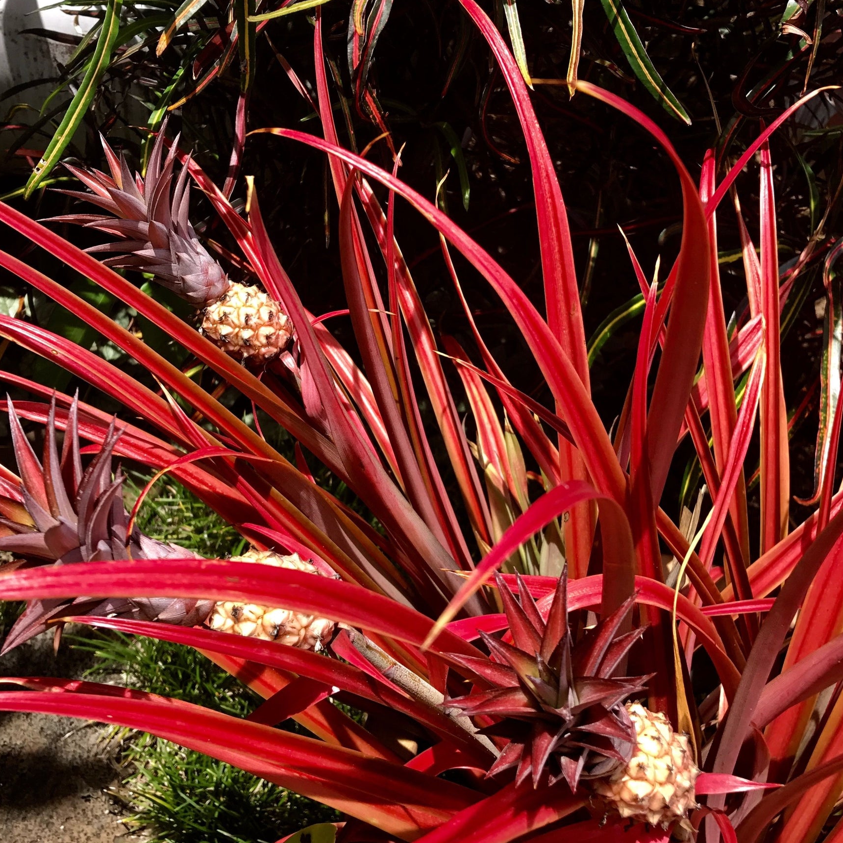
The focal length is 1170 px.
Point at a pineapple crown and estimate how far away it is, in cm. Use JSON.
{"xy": [553, 691], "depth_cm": 59.4}
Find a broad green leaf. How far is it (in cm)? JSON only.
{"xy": [634, 43], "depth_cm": 84.8}
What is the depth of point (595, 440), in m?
0.662
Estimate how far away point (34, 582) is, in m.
0.523
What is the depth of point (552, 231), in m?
0.722
